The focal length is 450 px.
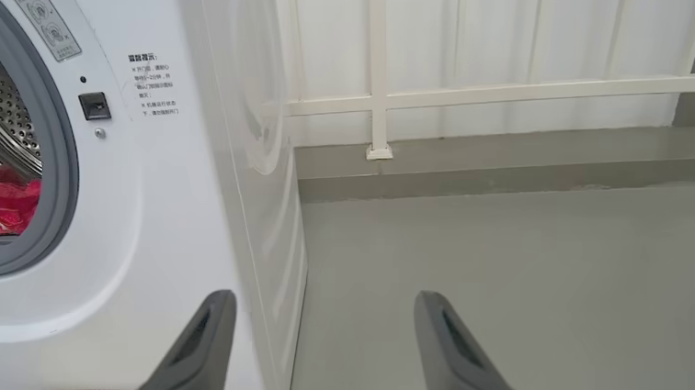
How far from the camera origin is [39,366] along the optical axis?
494 mm

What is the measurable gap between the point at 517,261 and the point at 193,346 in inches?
39.17

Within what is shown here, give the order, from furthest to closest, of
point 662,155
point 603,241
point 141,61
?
point 662,155 > point 603,241 > point 141,61

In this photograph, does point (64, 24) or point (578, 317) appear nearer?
point (64, 24)

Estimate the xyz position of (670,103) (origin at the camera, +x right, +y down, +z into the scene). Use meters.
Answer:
(0.999, -0.279, 1.524)

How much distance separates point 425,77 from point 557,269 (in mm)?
710

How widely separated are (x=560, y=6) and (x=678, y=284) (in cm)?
80.6

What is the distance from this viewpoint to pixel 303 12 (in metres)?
1.360

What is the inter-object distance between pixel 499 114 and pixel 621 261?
0.695 meters

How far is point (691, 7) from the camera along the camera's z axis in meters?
1.335

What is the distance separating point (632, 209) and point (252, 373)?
1.078 metres

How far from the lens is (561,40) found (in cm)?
136.8

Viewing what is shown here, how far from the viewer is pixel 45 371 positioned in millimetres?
497

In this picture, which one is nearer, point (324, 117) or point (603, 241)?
point (603, 241)

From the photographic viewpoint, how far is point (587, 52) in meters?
1.376

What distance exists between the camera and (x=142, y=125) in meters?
0.374

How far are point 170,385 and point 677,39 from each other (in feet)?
5.442

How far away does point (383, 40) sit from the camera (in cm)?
128.8

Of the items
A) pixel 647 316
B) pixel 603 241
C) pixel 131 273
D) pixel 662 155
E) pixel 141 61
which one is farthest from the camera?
pixel 662 155

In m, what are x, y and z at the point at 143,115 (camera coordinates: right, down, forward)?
(-0.168, -0.065, 0.371)

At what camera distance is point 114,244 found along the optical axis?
0.442 metres

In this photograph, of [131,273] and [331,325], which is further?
[331,325]

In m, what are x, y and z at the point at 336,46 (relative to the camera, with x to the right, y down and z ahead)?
(-0.037, -0.425, 1.395)
